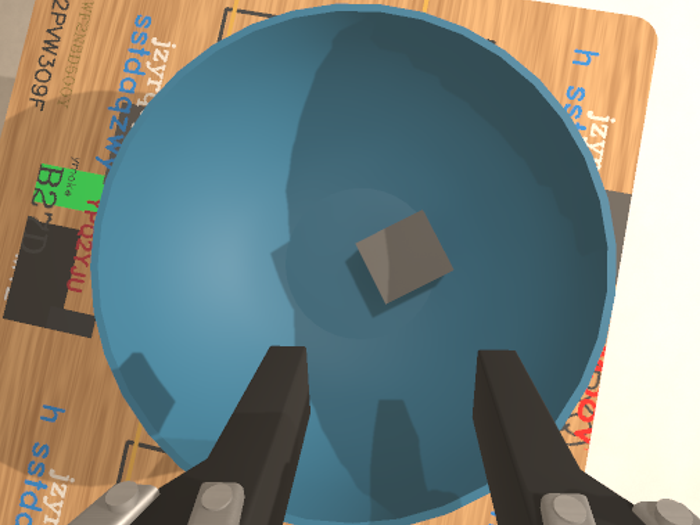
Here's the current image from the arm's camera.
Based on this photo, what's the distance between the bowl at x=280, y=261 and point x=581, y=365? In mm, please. 149 millimetres
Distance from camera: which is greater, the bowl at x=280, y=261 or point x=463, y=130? the bowl at x=280, y=261
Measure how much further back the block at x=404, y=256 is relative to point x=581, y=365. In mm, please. 48 millimetres
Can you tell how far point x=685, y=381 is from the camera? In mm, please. 225 millimetres
